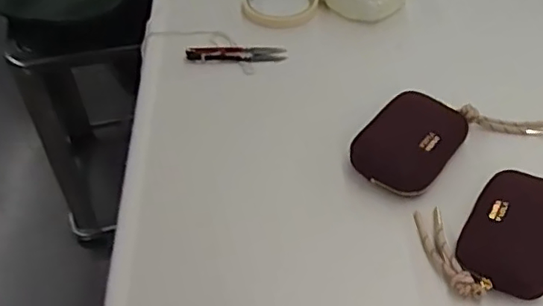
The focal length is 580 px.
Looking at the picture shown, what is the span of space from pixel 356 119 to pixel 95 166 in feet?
4.312

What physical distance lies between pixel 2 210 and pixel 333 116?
52.30 inches

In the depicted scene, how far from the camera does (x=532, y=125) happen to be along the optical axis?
0.559 meters

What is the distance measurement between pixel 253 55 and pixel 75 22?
0.598 meters

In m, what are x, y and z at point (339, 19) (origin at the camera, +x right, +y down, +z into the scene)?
(0.085, -0.163, 0.706)

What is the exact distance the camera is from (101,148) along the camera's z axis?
5.871ft

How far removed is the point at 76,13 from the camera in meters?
1.153

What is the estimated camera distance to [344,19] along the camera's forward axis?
0.706m

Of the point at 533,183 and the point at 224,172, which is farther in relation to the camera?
the point at 224,172

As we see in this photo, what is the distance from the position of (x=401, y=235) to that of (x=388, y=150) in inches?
3.15

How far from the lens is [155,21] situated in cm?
74.0

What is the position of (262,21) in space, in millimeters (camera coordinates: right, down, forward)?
(-6, -158, 717)

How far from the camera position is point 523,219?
46.4cm

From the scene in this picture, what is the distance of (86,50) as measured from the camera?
3.934ft

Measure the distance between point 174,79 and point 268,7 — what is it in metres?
0.166

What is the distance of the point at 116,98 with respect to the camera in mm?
1663

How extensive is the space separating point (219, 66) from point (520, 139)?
1.104 ft

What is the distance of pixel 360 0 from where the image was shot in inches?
27.03

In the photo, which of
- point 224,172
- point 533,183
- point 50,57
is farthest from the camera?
point 50,57

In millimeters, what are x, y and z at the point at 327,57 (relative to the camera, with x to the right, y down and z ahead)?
(67, -110, 675)

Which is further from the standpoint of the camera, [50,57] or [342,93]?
[50,57]

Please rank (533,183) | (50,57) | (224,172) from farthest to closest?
(50,57)
(224,172)
(533,183)
